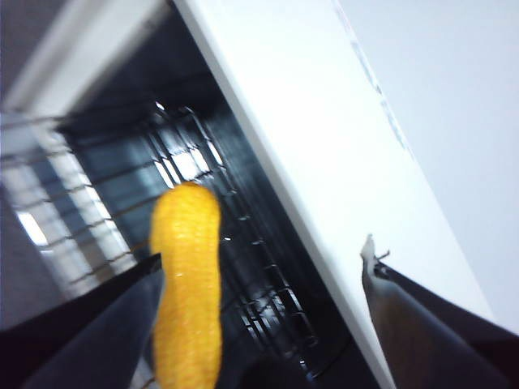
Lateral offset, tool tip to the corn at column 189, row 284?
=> Left: 43 millimetres
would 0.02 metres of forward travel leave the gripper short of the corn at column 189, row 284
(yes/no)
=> Yes
